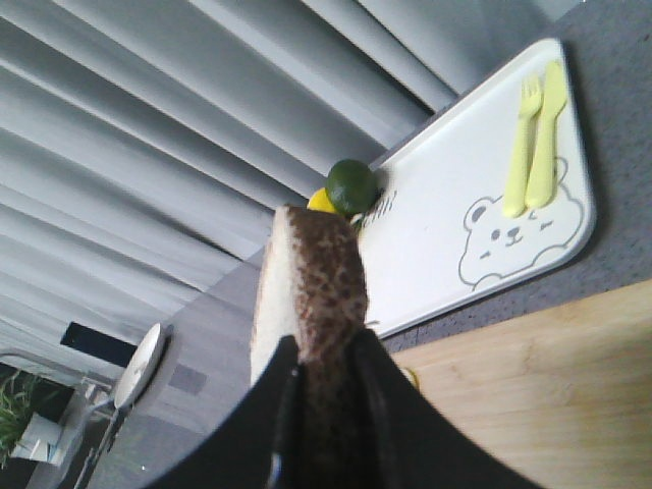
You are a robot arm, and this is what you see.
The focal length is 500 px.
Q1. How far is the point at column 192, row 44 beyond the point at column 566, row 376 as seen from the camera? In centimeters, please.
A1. 38.8

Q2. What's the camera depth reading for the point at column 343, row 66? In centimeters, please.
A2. 62.0

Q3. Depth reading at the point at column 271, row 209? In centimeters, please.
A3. 89.7

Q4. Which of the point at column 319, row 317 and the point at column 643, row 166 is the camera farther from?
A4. point at column 643, row 166

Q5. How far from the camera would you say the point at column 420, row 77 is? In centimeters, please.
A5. 59.9

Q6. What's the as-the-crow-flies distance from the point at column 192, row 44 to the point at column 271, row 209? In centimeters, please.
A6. 32.0

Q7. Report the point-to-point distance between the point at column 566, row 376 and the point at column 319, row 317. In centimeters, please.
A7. 23.2

